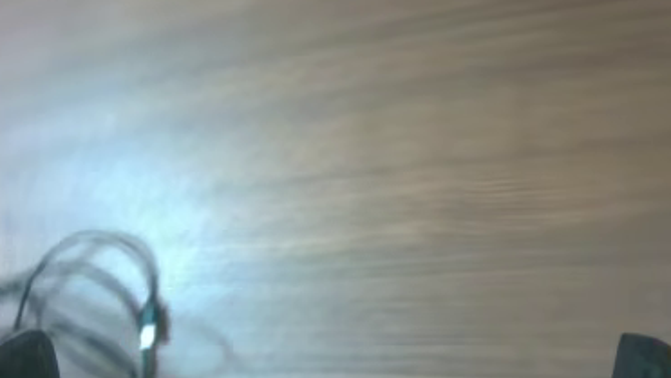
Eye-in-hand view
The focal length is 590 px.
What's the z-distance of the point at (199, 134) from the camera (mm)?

472 mm

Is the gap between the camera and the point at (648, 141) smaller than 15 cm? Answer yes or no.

No

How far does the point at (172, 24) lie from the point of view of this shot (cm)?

49.5 cm

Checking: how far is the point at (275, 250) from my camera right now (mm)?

438 mm

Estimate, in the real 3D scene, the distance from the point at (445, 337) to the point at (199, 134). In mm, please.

243 mm

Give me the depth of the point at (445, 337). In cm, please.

39.2 cm

